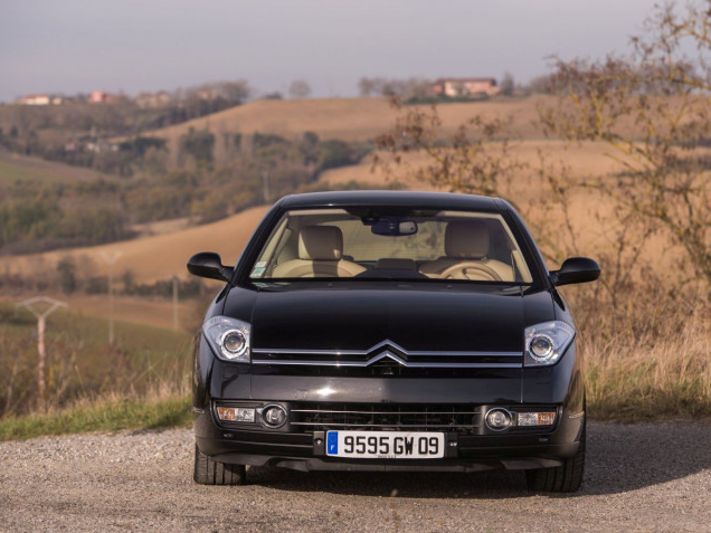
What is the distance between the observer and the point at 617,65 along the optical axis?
1511cm

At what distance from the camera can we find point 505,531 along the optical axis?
194 inches

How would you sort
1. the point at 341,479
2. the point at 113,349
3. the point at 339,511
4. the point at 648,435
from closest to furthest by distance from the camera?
the point at 339,511
the point at 341,479
the point at 648,435
the point at 113,349

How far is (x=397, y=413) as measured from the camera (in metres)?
5.25

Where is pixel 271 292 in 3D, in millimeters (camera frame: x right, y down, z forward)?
(-440, 134, 5983)

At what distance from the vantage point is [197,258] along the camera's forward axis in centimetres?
658

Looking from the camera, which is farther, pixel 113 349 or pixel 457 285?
pixel 113 349

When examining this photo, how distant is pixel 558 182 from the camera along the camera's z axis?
15381mm

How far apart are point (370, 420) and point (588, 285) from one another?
986 cm

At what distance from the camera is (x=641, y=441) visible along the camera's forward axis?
769 centimetres

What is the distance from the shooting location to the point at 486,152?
15883 millimetres

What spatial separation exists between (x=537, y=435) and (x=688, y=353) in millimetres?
4824

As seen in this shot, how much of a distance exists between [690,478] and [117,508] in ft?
10.3

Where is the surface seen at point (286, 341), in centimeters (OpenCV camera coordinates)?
(-32, 35, 542)

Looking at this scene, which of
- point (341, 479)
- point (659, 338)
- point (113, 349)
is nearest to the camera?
point (341, 479)

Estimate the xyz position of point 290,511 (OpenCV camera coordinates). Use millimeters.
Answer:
(-304, 1138, 5329)

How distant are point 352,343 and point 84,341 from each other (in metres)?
30.9

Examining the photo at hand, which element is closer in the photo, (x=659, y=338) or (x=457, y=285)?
(x=457, y=285)

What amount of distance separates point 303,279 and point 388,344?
1.12m

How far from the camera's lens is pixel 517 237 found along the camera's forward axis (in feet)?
22.1

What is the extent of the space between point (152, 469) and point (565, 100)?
1009 cm

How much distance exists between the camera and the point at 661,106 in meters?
14.9

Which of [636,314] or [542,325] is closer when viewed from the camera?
[542,325]
